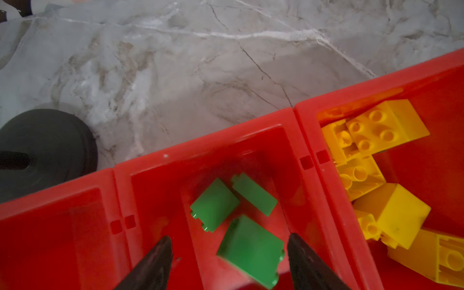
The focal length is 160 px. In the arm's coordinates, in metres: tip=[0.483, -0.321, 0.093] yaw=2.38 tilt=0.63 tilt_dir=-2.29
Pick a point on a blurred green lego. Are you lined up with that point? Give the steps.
Blurred green lego: at (251, 251)
Where the gripper would land if lowered vertically: (229, 228)
Error right in the picture: about 0.017 m
Error up in the picture: about -0.013 m
Picture right, in the arm's axes = (cos(yaw), sin(yaw)) = (cos(2.38), sin(2.38)) = (-0.724, 0.690)
Picture up, in the arm's axes = (-sin(yaw), cos(yaw)) = (-0.690, -0.724)
Move = error right * picture right + error up * picture up = 0.017 * (-0.724, 0.690) + (-0.013) * (-0.690, -0.724) = (-0.003, 0.021) m
Target = tip + move = (0.483, -0.321) + (-0.003, 0.021) = (0.480, -0.300) m
Distance to move = sqrt((-0.003)^2 + 0.021^2) = 0.021 m
Lined up (within 0.02 m)? 0.021 >= 0.02, so no
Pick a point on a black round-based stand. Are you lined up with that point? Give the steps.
Black round-based stand: at (45, 150)
Where the gripper would land if lowered vertically: (229, 228)
Error right in the picture: about -0.191 m
Error up in the picture: about 0.068 m
Picture right, in the arm's axes = (cos(yaw), sin(yaw)) = (cos(2.38), sin(2.38)) = (-0.724, 0.690)
Picture up, in the arm's axes = (-sin(yaw), cos(yaw)) = (-0.690, -0.724)
Move = error right * picture right + error up * picture up = -0.191 * (-0.724, 0.690) + 0.068 * (-0.690, -0.724) = (0.091, -0.181) m
Target = tip + move = (0.483, -0.321) + (0.091, -0.181) = (0.574, -0.502) m
Distance to move = sqrt(0.091^2 + (-0.181)^2) = 0.203 m
Lined up (within 0.02 m)? 0.203 >= 0.02, so no
